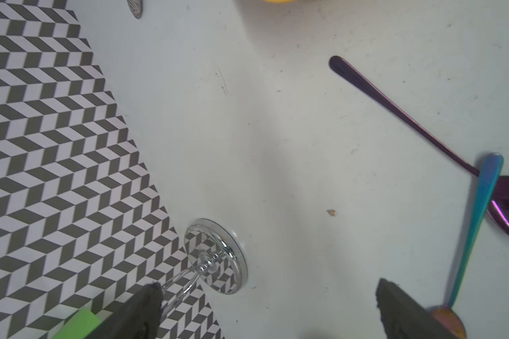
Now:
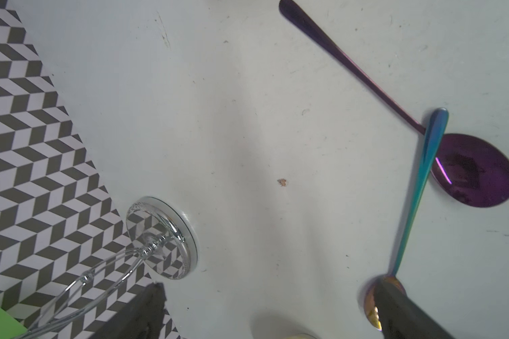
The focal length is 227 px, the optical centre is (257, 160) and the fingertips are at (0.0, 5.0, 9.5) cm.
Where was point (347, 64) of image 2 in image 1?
[395, 112]
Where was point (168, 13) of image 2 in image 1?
[227, 68]
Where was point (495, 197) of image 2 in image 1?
out of view
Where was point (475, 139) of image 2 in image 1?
out of view
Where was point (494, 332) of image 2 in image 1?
out of view
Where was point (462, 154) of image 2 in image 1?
out of view
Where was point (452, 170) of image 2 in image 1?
out of view
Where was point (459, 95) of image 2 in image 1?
out of view
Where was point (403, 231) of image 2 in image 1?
[458, 266]
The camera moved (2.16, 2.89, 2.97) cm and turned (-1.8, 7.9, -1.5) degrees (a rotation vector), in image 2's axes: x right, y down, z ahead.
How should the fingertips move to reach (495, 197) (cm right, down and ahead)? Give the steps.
Match in image 1: out of view, so can't triangulate
Depth: about 15.7 cm
Right of the camera: about 16.4 cm
Down from the camera: about 2.3 cm
From the fingertips = (right, down, depth) - fingertips = (16.4, 2.3, 15.7) - (0.0, 5.0, 9.5) = (16.4, -2.7, 6.2) cm
Between the fingers? no
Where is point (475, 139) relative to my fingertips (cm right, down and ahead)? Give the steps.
Match in image 1: out of view, so can't triangulate
Depth: about 15.9 cm
Right of the camera = (x - centre x) * depth / focal length = (475 - 257) * 15.9 / 227 = 15.3 cm
Down from the camera = (y - centre y) * depth / focal length = (139 - 160) * 15.9 / 227 = -1.5 cm
From the fingertips = (right, down, depth) - fingertips = (15.3, -1.5, 15.9) - (0.0, 5.0, 9.5) = (15.3, -6.5, 6.4) cm
Between the fingers? no
